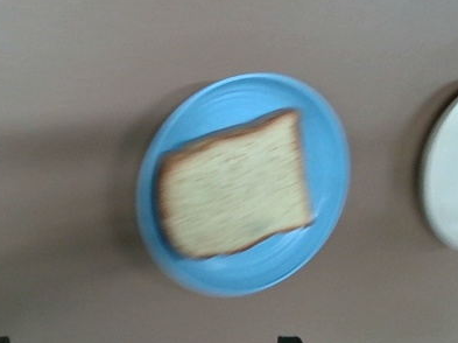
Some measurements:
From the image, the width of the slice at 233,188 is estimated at 13.6 centimetres.
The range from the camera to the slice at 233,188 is 38.8 centimetres.
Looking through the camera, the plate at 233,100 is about 38.6 centimetres away.
